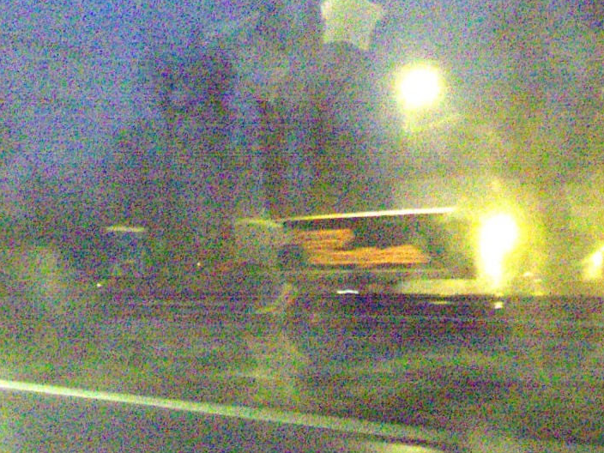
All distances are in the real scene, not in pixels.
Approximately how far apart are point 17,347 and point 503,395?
9.37 meters

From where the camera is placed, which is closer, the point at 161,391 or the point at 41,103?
the point at 161,391

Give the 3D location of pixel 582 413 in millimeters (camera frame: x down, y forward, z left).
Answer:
(1744, 8063, -2706)

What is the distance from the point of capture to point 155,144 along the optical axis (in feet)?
215

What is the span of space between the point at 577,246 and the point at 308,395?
4286cm

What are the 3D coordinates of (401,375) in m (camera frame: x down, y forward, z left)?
(1.76, 10.31, -1.22)

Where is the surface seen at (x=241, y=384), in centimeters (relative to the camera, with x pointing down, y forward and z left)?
(191, 1053, 74)

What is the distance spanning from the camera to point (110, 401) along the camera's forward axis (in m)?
10.6

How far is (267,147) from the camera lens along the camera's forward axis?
5517 cm

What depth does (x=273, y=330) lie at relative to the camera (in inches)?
548

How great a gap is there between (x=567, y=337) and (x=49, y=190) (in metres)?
68.3

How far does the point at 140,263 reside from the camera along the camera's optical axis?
50804 millimetres

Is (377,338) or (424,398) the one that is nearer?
(424,398)

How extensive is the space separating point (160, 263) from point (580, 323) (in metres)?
47.6

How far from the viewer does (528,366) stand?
34.4 ft

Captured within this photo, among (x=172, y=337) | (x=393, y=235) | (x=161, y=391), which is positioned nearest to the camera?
(x=161, y=391)

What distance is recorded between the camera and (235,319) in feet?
54.0

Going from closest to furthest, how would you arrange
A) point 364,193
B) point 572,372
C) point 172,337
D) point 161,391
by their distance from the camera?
point 572,372 → point 161,391 → point 172,337 → point 364,193

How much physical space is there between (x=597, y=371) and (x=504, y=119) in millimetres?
33884

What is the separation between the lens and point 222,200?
57.5 meters

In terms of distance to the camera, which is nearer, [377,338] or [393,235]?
[377,338]

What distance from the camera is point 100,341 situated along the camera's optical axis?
15439 millimetres

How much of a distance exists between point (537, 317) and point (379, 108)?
1530 inches
